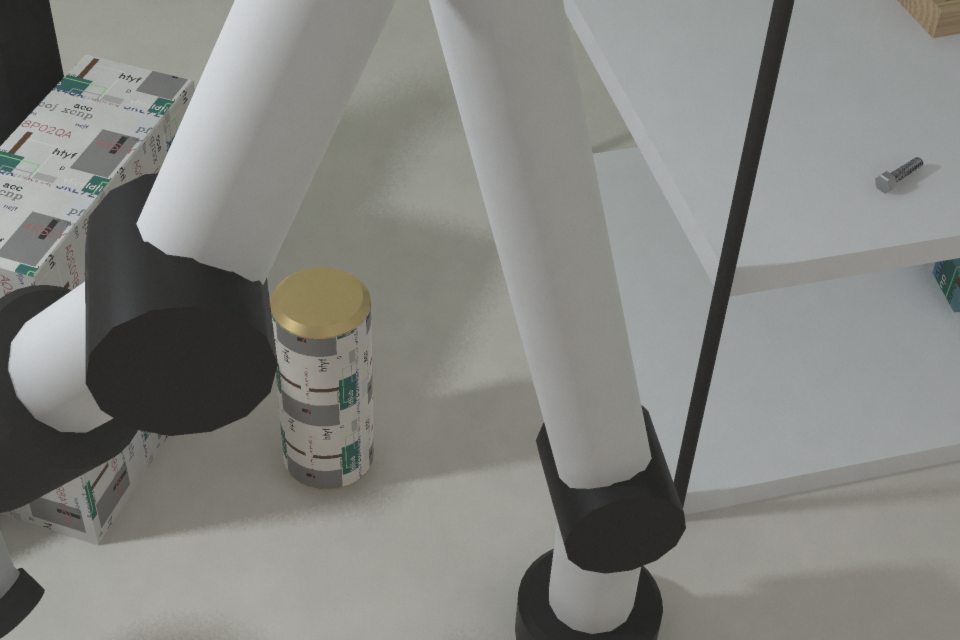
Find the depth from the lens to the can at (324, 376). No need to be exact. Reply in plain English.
The can at (324, 376) is at a depth of 79 cm.
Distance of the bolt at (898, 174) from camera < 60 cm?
No
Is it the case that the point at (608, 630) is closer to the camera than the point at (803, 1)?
Yes
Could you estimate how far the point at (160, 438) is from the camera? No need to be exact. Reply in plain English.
The point at (160, 438) is at a depth of 88 cm.
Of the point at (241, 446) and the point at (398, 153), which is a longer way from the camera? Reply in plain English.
Depth comparison of the point at (241, 446) and the point at (398, 153): the farther is the point at (398, 153).
